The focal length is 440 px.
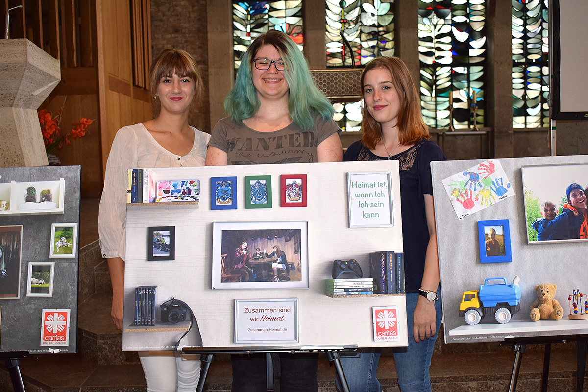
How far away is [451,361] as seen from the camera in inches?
99.9

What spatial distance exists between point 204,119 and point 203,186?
23.3ft

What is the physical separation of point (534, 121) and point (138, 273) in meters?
8.99

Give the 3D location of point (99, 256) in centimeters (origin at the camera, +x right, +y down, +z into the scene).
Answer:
(-144, 45, 326)

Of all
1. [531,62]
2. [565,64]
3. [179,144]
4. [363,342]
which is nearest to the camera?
[363,342]

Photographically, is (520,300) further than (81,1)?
No

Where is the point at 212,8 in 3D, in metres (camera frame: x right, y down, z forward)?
(-1.47, -3.40, 7.99)

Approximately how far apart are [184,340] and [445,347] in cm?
184

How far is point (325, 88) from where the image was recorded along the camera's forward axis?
8.75ft

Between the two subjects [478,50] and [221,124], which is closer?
[221,124]

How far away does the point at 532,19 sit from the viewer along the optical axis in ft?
27.5

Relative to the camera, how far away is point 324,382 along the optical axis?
2363 mm

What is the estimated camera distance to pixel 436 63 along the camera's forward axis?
857 centimetres

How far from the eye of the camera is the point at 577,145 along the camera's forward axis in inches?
134

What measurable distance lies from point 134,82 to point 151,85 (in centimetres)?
541

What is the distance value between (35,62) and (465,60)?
7918 millimetres

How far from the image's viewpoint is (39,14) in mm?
4699

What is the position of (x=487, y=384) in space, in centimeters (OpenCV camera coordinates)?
(104, 101, 237)

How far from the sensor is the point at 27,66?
2555 millimetres

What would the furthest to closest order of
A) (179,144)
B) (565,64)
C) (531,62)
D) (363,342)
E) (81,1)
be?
(531,62)
(81,1)
(565,64)
(179,144)
(363,342)

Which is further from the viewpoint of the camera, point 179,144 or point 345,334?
point 179,144

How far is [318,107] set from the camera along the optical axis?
163 cm

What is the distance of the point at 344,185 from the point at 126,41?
238 inches
